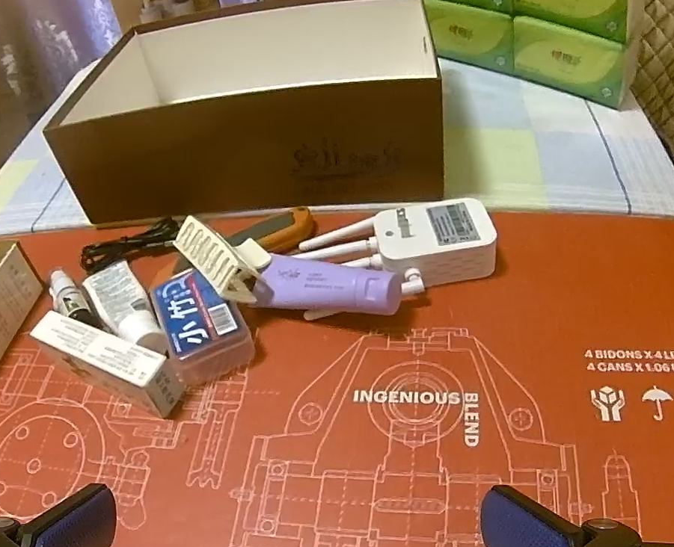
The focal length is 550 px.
- From this vantage point, how far off is the empty brown box @ (256, 153)? Measure in meters. Leave out the unit.
= 0.451
- Distance from camera to the white carton @ (110, 362): does it exceed 0.2 m? Reply YES or NO.
= YES
- Find the distance between the white router @ (439, 239) and the camera. Measure in meters. Leave out the unit.
= 0.397
- Depth to the blue case @ (203, 325), please. Measure in meters. Leave out the unit.
= 0.369
- Tell me how far it is between the white carton @ (110, 362) and point (173, 42). Measure in meters. Leave out the unit.
= 0.439
- Measure how far the red printed cardboard sheet @ (375, 437) and the empty brown box @ (256, 153) are from each other. Measure in meters. Leave out the unit.
= 0.250
- Distance of point (666, 303) from the lens? Measure in meters. Leave out the unit.
= 0.371
